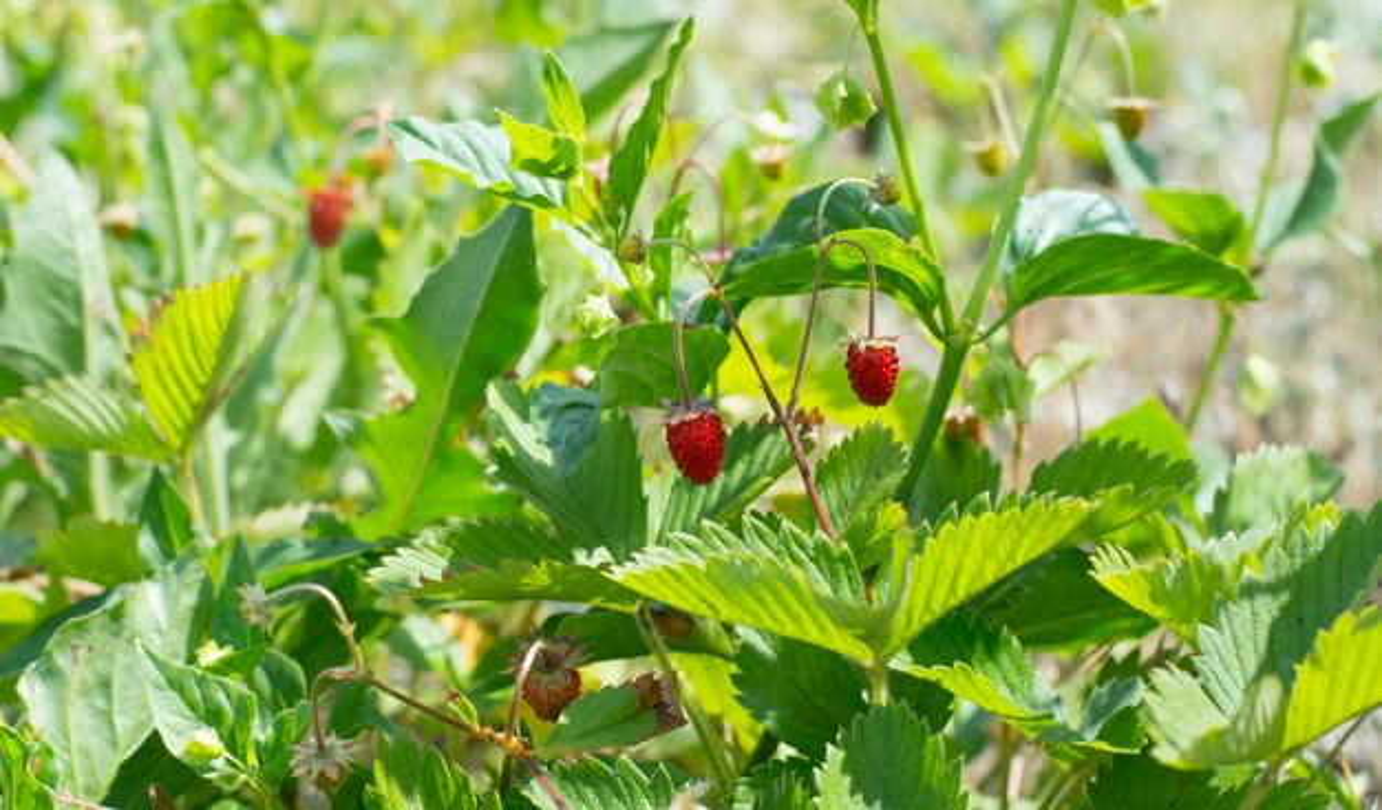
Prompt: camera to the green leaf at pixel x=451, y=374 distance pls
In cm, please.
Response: 47.0 cm

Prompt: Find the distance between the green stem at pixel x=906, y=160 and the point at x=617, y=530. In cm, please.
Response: 7.0 cm

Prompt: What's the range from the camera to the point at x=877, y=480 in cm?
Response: 40.1 cm

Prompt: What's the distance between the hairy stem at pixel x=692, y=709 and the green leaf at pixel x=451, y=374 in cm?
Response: 8.3 cm

